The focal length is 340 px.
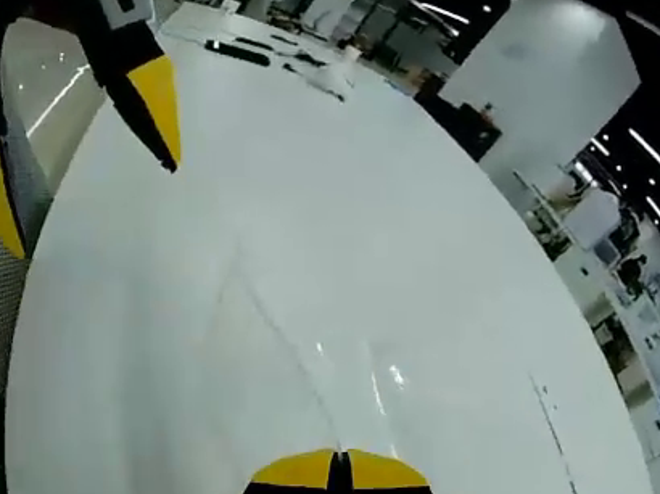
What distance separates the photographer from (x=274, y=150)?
0.450 metres

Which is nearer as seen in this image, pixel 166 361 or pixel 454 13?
pixel 166 361

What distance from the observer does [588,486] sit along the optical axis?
0.312 meters

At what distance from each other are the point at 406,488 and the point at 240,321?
7.69 inches

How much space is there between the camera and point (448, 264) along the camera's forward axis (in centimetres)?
49.1

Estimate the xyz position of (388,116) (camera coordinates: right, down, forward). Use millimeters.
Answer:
(174, -399, 965)

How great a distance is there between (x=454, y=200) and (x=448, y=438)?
0.575m

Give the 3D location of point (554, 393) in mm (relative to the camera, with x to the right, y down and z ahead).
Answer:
(365, 226, 423)

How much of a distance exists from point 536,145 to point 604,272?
46.33 inches

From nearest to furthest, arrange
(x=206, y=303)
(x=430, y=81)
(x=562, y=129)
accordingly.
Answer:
(x=206, y=303)
(x=562, y=129)
(x=430, y=81)

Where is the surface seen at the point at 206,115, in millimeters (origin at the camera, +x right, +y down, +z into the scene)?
(-172, -190, 433)

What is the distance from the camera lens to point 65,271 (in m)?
0.189

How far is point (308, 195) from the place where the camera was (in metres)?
0.413

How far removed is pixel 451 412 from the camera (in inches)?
11.34

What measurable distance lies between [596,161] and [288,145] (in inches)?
250.81

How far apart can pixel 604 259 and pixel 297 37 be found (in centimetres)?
354.6

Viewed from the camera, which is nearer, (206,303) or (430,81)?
(206,303)

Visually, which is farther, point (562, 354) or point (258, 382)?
point (562, 354)

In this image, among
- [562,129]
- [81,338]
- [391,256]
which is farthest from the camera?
[562,129]

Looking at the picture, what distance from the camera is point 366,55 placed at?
5708mm

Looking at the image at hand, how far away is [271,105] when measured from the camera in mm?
563

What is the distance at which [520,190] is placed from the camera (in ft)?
8.695

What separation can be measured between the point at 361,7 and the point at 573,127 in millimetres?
4727
